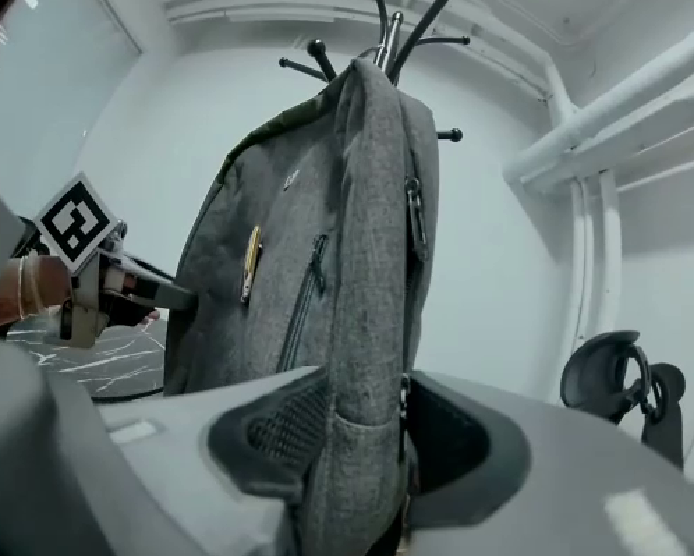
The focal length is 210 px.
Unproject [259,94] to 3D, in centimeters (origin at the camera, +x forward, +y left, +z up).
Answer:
(99.6, 56.9, 111.5)

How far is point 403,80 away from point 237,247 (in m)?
1.585

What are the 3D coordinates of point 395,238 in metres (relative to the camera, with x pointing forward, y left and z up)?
(0.097, -0.023, 0.019)

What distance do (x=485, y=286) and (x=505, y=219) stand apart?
451 millimetres

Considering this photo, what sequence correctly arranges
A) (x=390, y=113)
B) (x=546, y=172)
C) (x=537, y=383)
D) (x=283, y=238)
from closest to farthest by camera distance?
(x=390, y=113) < (x=283, y=238) < (x=546, y=172) < (x=537, y=383)

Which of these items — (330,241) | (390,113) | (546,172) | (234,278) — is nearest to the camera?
(390,113)

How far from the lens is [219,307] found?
0.224 m

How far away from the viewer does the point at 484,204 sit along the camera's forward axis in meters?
1.041

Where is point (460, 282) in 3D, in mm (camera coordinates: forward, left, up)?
(1022, -602, -28)

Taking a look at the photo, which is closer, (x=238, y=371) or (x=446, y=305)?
(x=238, y=371)

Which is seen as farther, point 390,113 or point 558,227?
point 558,227

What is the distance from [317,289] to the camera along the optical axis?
0.142 meters

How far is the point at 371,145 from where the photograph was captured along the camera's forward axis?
0.102m

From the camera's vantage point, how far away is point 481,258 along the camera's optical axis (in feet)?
3.385

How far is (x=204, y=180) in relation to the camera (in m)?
0.985

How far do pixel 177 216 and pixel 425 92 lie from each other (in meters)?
1.694

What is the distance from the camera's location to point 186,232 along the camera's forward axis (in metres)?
0.980

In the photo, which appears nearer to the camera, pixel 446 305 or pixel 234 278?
pixel 234 278

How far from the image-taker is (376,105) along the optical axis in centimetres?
10.5

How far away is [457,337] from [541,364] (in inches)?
30.45

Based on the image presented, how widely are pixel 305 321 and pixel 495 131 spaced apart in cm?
173.4

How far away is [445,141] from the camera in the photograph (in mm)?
1032
